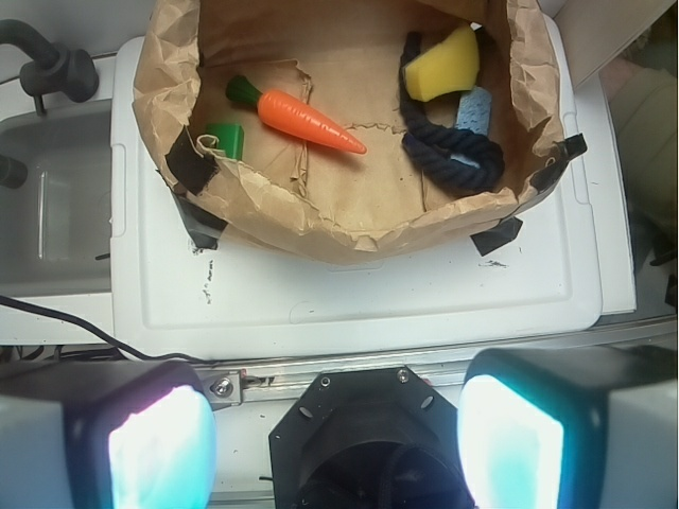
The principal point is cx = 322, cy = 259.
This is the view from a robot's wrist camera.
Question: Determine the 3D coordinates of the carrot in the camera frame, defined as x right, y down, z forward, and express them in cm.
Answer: (-1.2, -11.2, 27.5)

